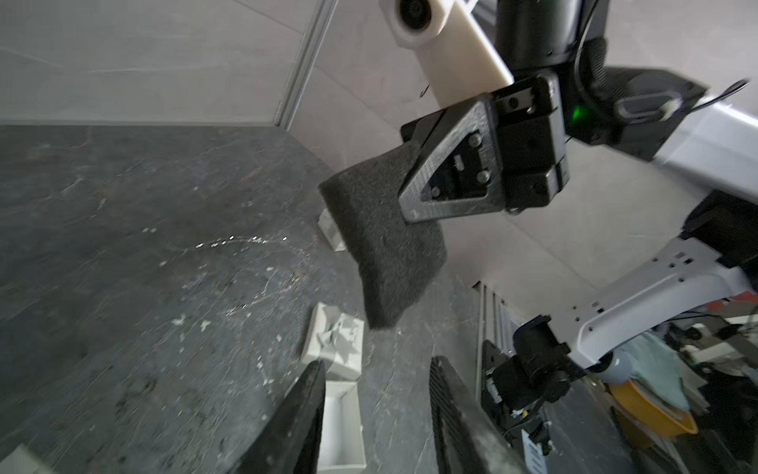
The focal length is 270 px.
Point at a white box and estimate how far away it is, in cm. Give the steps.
Location: (335, 331)
Opposite edges: (307, 334), (361, 347)
Apparent size = sqrt((361 - 307)**2 + (347 - 334)**2) = 56 px
Actual size ~ 7.4 cm
Distance = focal length * actual size / apparent size = 270 * 7.4 / 56 = 35.7 cm
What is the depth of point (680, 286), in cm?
30.4
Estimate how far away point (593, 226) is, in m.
0.615
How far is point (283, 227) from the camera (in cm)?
46.9
